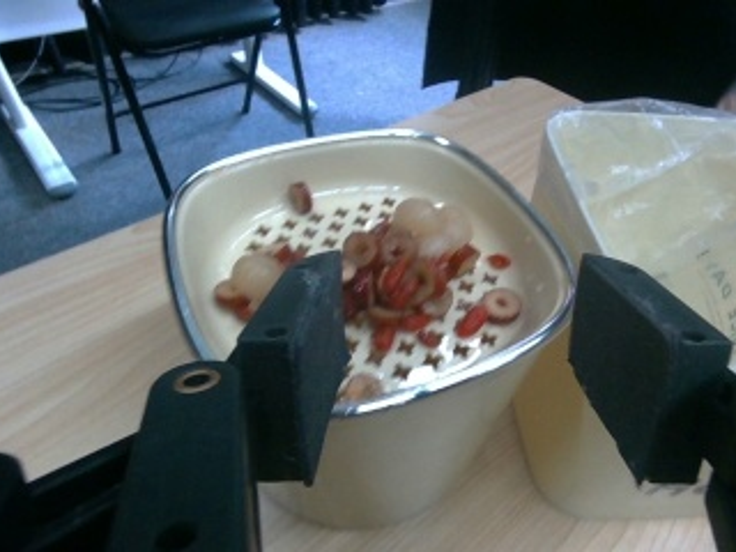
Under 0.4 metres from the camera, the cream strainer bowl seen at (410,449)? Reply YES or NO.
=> YES
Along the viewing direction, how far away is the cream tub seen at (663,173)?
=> About 25.3 centimetres
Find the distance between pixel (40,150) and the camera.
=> About 144.6 centimetres
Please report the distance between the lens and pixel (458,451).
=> About 20.7 centimetres
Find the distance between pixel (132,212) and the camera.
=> About 134.4 centimetres
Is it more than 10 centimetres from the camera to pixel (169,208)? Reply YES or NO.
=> YES
